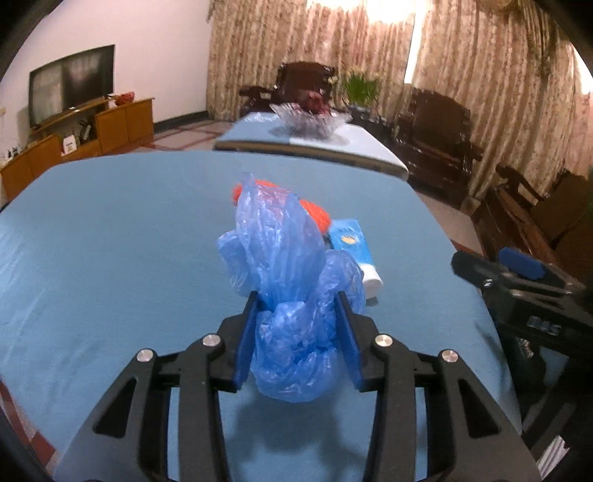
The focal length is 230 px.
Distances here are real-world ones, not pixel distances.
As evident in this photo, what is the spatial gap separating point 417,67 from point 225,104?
9.344 feet

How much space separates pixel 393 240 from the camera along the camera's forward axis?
299 millimetres

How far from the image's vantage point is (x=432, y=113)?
5.948 feet

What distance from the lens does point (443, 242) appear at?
316mm

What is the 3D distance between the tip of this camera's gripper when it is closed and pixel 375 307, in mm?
114

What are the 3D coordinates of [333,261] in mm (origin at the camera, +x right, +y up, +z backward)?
(19, -10, -125)

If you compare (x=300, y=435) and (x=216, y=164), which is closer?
(x=300, y=435)

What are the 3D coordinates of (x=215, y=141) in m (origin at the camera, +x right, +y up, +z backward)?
(-0.238, 0.293, -0.583)

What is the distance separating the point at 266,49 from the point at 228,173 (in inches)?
125.33

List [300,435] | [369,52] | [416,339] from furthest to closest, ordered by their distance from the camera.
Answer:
[369,52], [416,339], [300,435]

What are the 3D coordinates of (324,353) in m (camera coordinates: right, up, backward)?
(0.013, -0.053, -0.100)

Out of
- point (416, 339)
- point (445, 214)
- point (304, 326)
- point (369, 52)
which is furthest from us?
point (369, 52)

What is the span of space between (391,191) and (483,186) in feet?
8.54

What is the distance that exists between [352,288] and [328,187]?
30.1cm

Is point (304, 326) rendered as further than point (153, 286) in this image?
No

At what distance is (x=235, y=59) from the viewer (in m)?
2.52

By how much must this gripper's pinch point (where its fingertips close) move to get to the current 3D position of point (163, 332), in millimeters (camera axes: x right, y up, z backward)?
(-115, -42, -29)

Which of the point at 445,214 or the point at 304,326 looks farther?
the point at 445,214

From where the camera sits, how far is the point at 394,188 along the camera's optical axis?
445 mm

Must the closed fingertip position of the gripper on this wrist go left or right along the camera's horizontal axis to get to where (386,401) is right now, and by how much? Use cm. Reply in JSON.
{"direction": "right", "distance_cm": 2.4}

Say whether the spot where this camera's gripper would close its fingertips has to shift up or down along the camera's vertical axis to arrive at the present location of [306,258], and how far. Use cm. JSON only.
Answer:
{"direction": "up", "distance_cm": 2.8}

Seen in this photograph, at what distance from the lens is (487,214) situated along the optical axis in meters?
1.29

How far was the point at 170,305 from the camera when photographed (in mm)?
182

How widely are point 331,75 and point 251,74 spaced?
1.29 m

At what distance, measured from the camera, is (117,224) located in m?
0.25

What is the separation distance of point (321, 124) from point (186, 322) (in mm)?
650

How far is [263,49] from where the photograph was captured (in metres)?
2.29
